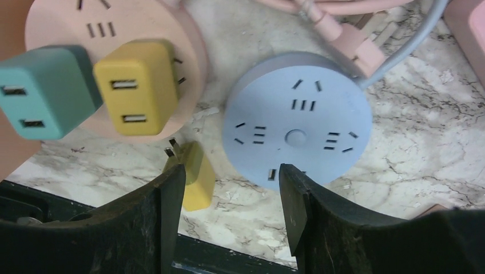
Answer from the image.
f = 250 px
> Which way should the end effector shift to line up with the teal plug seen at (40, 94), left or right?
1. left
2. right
1.
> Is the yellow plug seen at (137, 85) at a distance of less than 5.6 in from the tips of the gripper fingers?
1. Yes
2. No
1.
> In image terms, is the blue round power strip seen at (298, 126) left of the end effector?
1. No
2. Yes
1.
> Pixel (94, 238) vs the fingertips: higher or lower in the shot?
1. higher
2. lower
2.
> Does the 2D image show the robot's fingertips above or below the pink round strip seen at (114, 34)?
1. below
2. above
1.
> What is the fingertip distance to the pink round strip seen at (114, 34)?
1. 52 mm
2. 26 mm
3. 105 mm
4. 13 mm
3.
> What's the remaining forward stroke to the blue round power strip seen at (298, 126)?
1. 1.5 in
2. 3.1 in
1.
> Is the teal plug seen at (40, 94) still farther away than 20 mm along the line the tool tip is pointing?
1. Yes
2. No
2.
